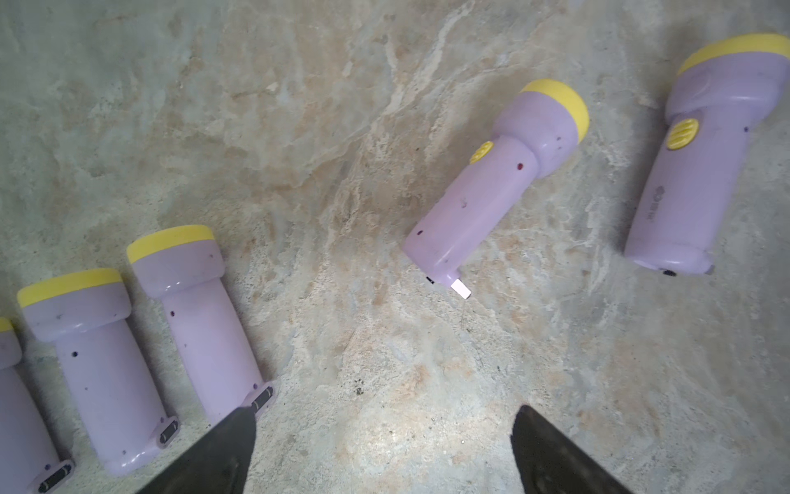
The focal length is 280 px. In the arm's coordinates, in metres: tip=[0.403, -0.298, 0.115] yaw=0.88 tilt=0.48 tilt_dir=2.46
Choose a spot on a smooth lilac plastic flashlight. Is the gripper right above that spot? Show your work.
Smooth lilac plastic flashlight: at (541, 127)
Where the gripper would land: (384, 337)
Gap right in the picture ≈ 0.088 m
Gap up in the picture ≈ 0.119 m
Picture right, in the arm's axes = (cos(yaw), sin(yaw)) = (cos(0.88), sin(0.88)) = (0.637, 0.771)
Picture up, in the arm's axes = (-sin(yaw), cos(yaw)) = (-0.771, 0.637)
Move = gap right * picture right + gap up * picture up = 0.088 * (0.637, 0.771) + 0.119 * (-0.771, 0.637) = (-0.036, 0.144) m
New position = tip + move = (0.403, -0.298) + (-0.036, 0.144) = (0.367, -0.154) m
Distance to move = sqrt((-0.036)^2 + 0.144^2) = 0.148 m
Lined up (within 0.02 m)? 0.148 >= 0.02, so no
